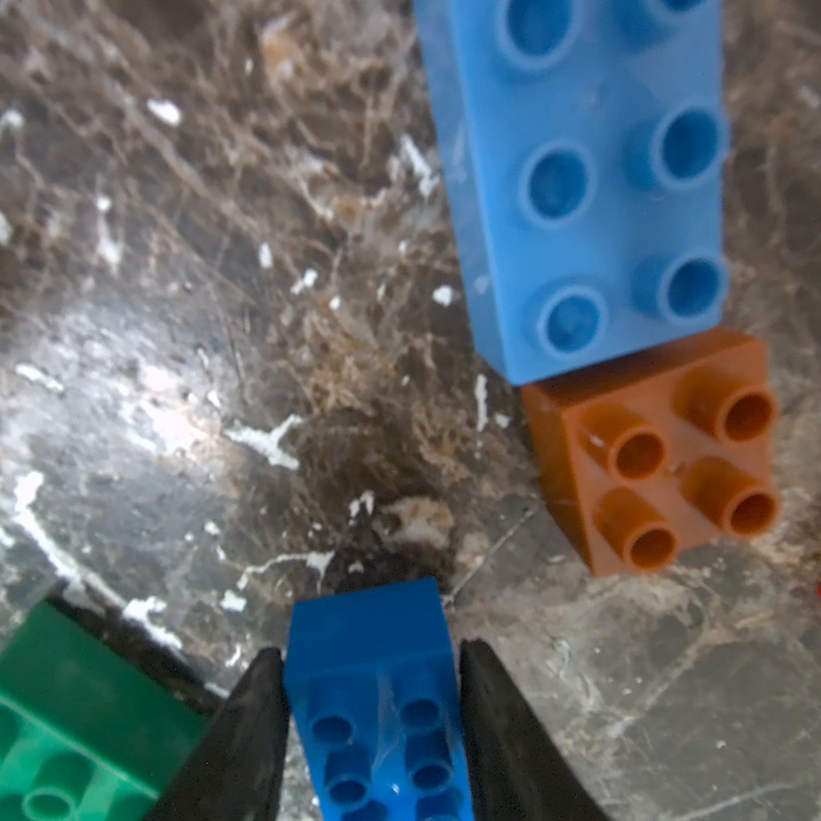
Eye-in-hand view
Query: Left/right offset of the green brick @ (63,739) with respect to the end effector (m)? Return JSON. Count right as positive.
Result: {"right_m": -0.058}
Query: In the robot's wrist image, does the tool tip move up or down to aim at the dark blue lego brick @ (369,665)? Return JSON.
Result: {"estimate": "up"}
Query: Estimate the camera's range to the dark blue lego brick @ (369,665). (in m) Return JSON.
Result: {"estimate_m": 0.084}
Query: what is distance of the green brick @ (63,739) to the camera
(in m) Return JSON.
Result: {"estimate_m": 0.085}
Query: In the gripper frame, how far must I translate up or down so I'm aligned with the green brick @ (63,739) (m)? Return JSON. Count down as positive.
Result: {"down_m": 0.001}
